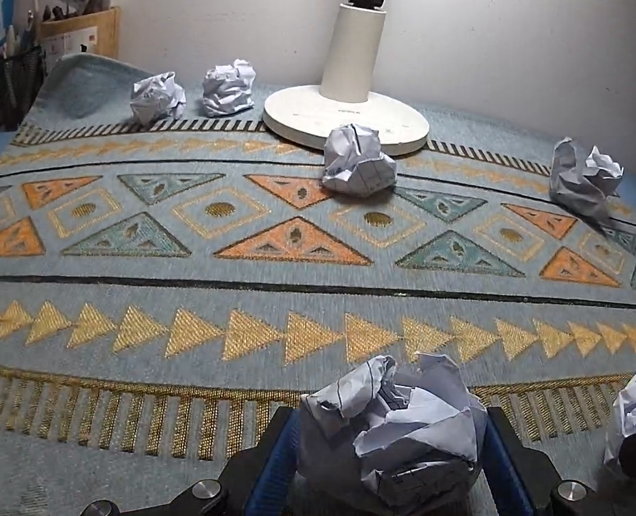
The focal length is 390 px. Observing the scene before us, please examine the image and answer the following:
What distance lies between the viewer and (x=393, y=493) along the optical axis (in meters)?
0.089

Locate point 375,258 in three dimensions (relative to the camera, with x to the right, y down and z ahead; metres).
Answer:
(0.032, 0.000, 0.213)

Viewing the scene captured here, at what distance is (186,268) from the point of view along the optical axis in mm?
194

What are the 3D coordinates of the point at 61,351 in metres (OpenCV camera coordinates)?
(-0.121, 0.037, 0.147)

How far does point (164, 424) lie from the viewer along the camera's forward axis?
0.130 meters

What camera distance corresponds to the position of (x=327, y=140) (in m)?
0.255

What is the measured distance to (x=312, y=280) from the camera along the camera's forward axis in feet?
0.641

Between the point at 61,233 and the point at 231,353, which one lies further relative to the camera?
the point at 61,233

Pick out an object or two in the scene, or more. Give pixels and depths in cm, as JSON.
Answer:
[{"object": "patterned cloth", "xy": [139, 286], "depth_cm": 18.1}, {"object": "crumpled ball", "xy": [397, 435], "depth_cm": 8.4}]

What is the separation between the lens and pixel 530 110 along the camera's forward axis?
16.80 inches

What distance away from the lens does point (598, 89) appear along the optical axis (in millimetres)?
392

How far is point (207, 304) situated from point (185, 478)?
8.2 cm

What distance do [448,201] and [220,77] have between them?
0.765 ft

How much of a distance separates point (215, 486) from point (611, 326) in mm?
244

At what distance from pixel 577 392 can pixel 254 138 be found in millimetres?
298

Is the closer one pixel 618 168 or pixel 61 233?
pixel 61 233

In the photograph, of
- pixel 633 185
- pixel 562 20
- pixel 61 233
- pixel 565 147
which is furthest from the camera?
pixel 633 185

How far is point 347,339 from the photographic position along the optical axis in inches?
6.66
